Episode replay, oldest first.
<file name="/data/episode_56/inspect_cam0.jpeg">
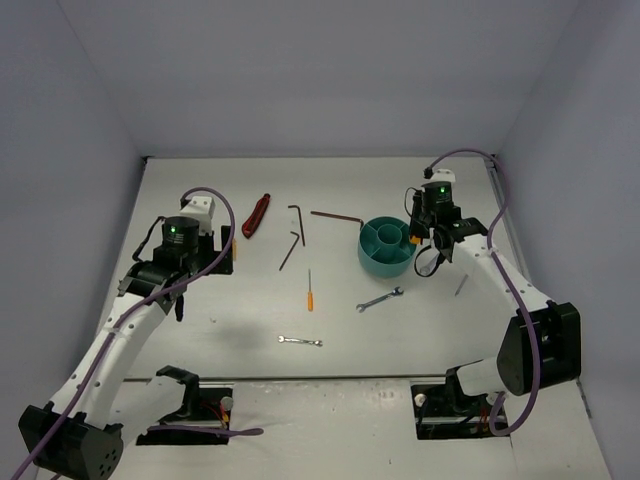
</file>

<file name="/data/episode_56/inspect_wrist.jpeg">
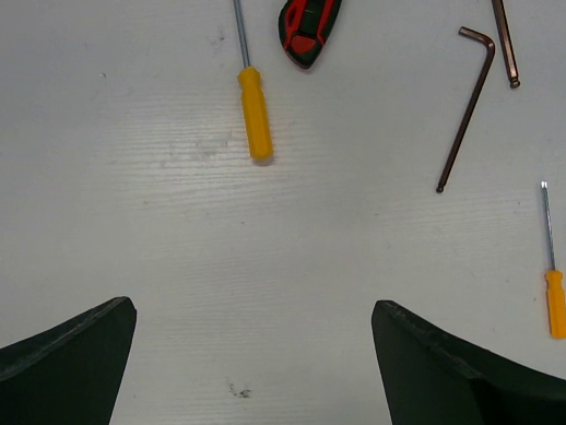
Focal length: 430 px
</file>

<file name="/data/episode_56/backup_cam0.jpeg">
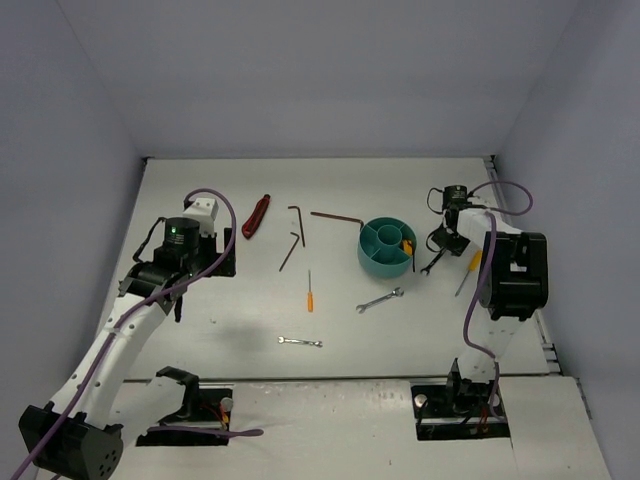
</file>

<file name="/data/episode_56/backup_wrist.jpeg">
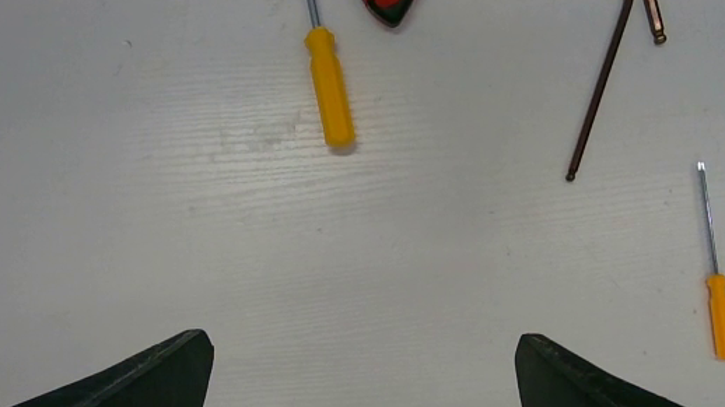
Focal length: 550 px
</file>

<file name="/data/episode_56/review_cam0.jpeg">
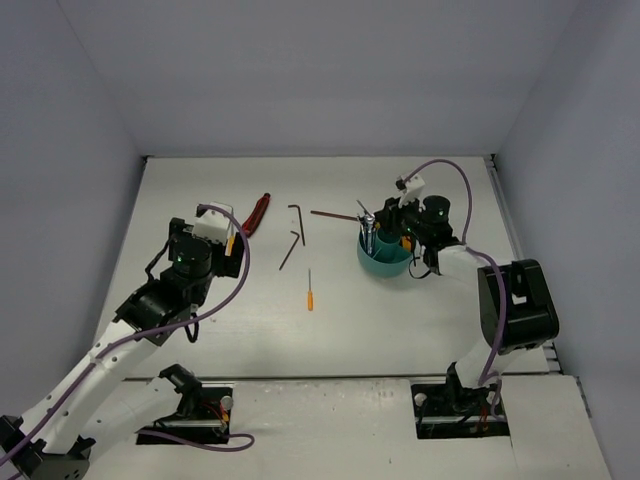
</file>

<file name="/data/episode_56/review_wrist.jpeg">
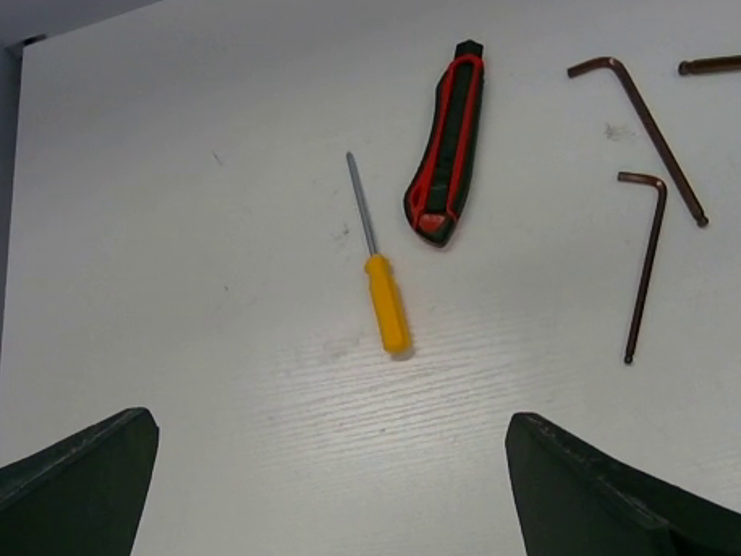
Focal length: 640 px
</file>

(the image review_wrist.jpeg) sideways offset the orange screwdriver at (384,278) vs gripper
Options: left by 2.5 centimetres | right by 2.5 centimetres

right by 2.5 centimetres

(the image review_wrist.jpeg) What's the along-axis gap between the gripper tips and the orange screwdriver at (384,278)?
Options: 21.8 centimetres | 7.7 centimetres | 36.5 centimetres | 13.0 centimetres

21.8 centimetres

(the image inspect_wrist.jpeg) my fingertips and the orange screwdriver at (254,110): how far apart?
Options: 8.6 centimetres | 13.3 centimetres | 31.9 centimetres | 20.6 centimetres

20.6 centimetres

